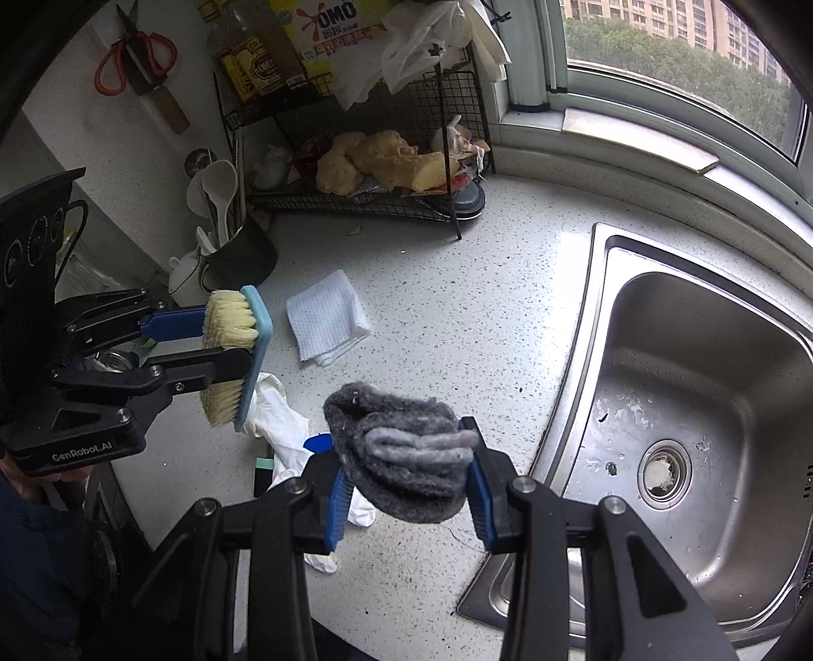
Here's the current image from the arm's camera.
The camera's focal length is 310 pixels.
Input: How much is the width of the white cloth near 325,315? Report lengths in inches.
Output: 3.1 in
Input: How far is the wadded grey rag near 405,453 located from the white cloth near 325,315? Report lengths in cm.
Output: 25.0 cm
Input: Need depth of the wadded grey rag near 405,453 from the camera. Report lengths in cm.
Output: 8.5 cm
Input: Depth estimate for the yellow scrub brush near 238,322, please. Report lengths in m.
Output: 0.127 m
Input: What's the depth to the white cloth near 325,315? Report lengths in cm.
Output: 31.2 cm
